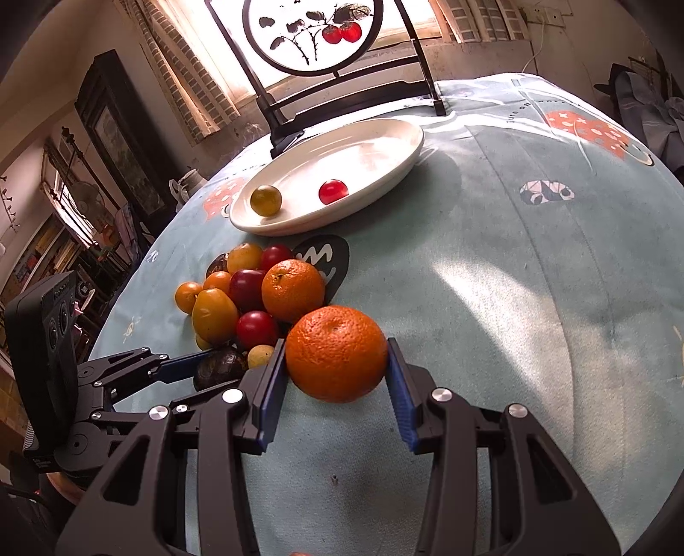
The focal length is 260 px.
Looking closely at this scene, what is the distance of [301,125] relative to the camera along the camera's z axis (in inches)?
19.60

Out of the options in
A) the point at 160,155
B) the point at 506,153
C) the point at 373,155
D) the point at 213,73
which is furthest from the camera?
the point at 160,155

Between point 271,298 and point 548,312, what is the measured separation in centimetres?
17.1

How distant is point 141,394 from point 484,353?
31.4 cm

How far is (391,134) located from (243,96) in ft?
3.647

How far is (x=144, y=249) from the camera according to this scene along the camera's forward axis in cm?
159.6

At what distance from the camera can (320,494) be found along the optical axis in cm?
10.2

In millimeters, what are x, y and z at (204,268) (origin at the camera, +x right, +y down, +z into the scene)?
(-171, -13, 306)

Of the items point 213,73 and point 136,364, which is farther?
point 213,73

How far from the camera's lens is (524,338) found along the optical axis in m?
0.109

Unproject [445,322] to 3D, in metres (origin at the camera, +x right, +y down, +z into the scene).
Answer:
(0.060, 0.024, 0.137)

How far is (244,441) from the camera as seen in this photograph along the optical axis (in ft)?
0.199

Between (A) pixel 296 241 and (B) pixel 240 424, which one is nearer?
(B) pixel 240 424

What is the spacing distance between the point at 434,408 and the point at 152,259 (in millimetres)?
529

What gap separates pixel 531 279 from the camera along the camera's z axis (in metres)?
0.126

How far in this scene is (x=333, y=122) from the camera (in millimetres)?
526

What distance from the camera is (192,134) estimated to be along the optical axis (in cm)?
99.0

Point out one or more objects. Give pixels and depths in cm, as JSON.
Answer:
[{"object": "tabletop", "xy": [513, 299], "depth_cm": 12.6}]
